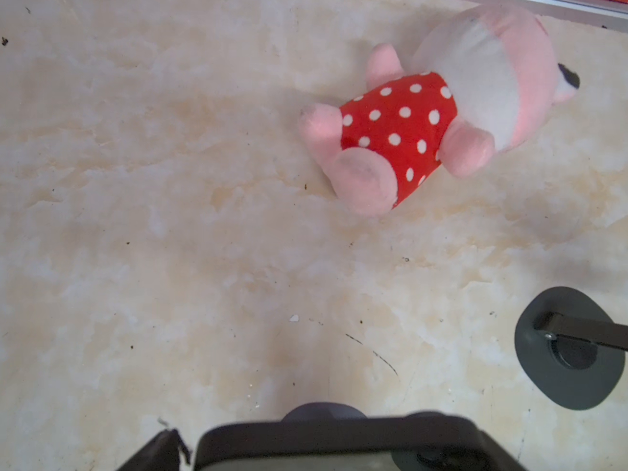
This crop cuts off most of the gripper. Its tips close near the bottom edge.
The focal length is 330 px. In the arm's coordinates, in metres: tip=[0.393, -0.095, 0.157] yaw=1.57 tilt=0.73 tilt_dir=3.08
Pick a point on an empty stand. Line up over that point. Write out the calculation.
Empty stand: at (570, 349)
Going straight down, the gripper lands at: (316, 454)
Gap right in the image ≈ 0.199 m
Gap up in the image ≈ 0.029 m
Image right, in the arm's axes = (cos(yaw), sin(yaw)) = (cos(1.57), sin(1.57)) = (0.001, 1.000)
Image up, in the arm's axes = (-sin(yaw), cos(yaw)) = (-1.000, 0.001)
Move = gap right × image right + gap up × image up = 0.199 × (0.001, 1.000) + 0.029 × (-1.000, 0.001) = (-0.029, 0.199) m
New position = tip + move = (0.393, -0.095) + (-0.029, 0.199) = (0.364, 0.104) m
Length of the move = √((-0.029)² + 0.199²) = 0.201 m
Lined up already (within 0.02 m)? 0.201 ≥ 0.02, so no
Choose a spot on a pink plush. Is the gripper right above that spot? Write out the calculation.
Pink plush: at (426, 115)
Going straight down, the gripper lands at: (316, 454)
Gap right in the image ≈ 0.077 m
Gap up in the image ≈ 0.168 m
Image right, in the arm's axes = (cos(yaw), sin(yaw)) = (cos(1.57), sin(1.57)) = (0.001, 1.000)
Image up, in the arm's axes = (-sin(yaw), cos(yaw)) = (-1.000, 0.001)
Move = gap right × image right + gap up × image up = 0.077 × (0.001, 1.000) + 0.168 × (-1.000, 0.001) = (-0.168, 0.077) m
New position = tip + move = (0.393, -0.095) + (-0.168, 0.077) = (0.225, -0.018) m
Length of the move = √((-0.168)² + 0.077²) = 0.185 m
Lined up (within 0.02 m)? 0.185 ≥ 0.02, so no
